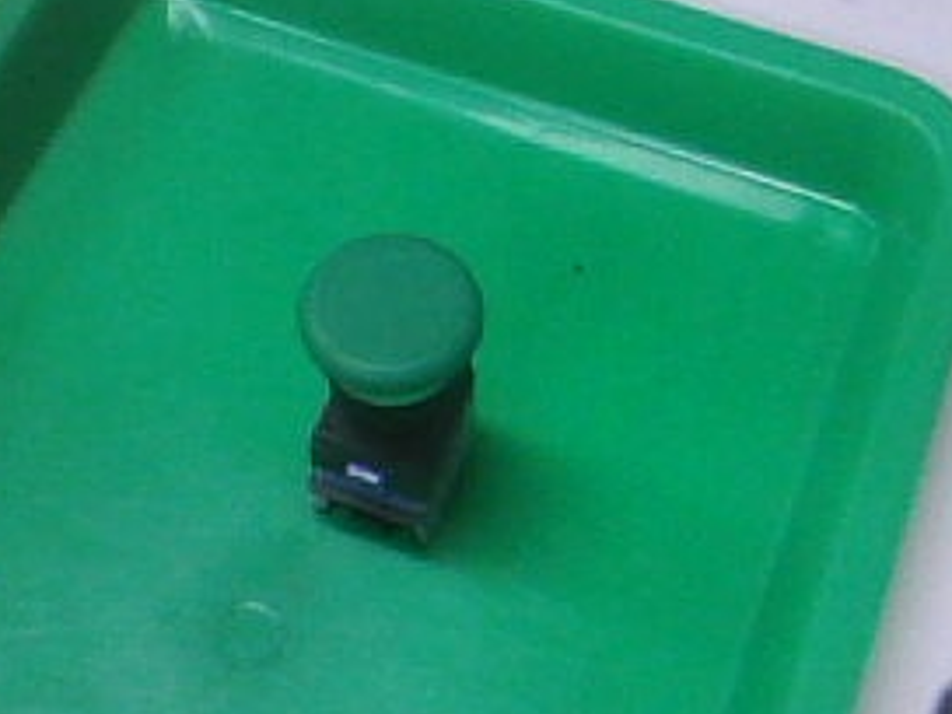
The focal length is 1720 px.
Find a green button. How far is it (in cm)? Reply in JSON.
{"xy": [390, 306], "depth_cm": 34.7}
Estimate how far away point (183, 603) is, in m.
0.395
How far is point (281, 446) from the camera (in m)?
0.415
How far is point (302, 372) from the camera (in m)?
0.426
